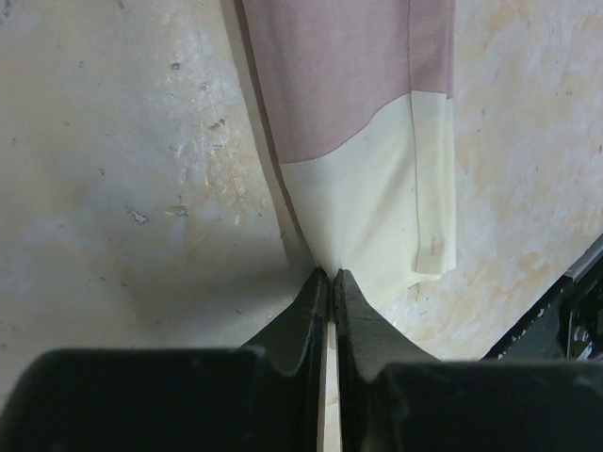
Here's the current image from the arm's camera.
[request] Tell me the distance from the viewpoint to the spot at <43, 138>. [cm]
[reply] About 9.5 cm.
[request] Looking at this photo, would you say the spot at <416, 280> is nearer to the camera than the spot at <319, 92>?
[reply] No
[request] How far is the spot at <43, 138> away from the spot at <179, 339> in cm?
[reply] Approximately 6.7 cm.
[request] How far apart are the spot at <129, 67> and the spot at <416, 280> in real space, point to point in cm?
[reply] It comes to 13.6 cm.
[request] Camera distance of the spot at <201, 91> in cm?
[reply] Somewhere near 11.2 cm.
[request] Depth estimate for the spot at <538, 206>, please. [cm]
[reply] 24.4 cm from the camera.
[request] Estimate how far the spot at <319, 92> lies from the spot at <201, 91> in the physical scene. [cm]
[reply] About 3.5 cm apart.
[request] What's the camera depth reading for the spot at <129, 67> in cm?
[reply] About 10.1 cm.
